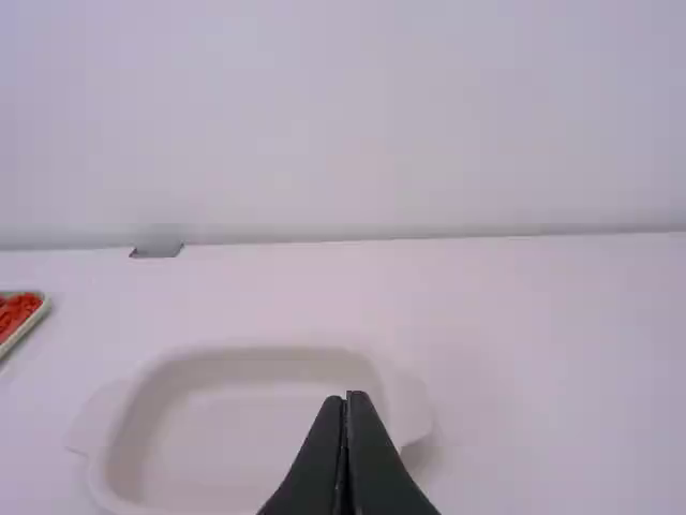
> lateral/vertical alignment correction for the shallow white dish located at 196,437
[1] 112 millimeters left; 182 millimeters down [2] 112 millimeters right; 182 millimeters down [3] 112 millimeters right; 182 millimeters up [4] 112 millimeters left; 182 millimeters up
[1] 112 millimeters left; 182 millimeters down
> How much does the wrist need to advance for the fingertips to be even with the shallow white dish located at 196,437?
[1] 154 millimeters [2] 80 millimeters
[1] 154 millimeters
